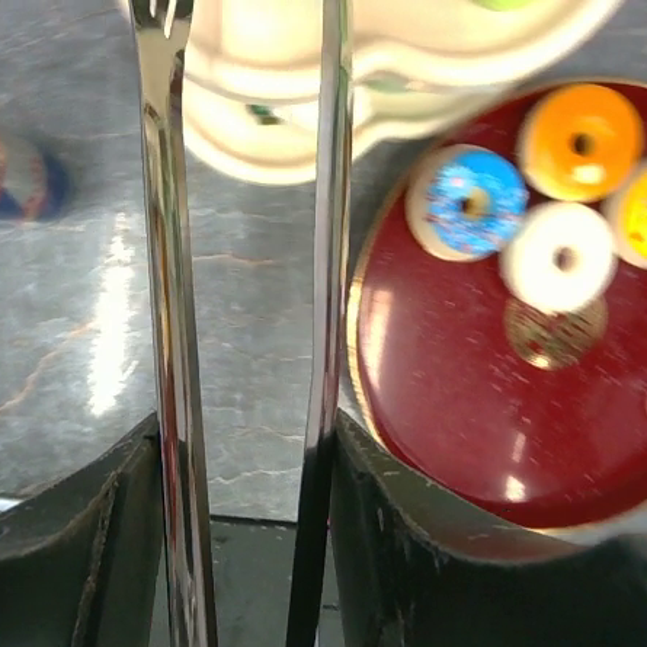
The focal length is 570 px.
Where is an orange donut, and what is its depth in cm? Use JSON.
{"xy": [580, 146], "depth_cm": 34.6}
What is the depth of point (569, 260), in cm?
36.3
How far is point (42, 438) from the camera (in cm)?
38.6
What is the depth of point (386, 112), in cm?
35.0
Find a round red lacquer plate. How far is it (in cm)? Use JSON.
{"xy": [554, 447], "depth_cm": 41.3}
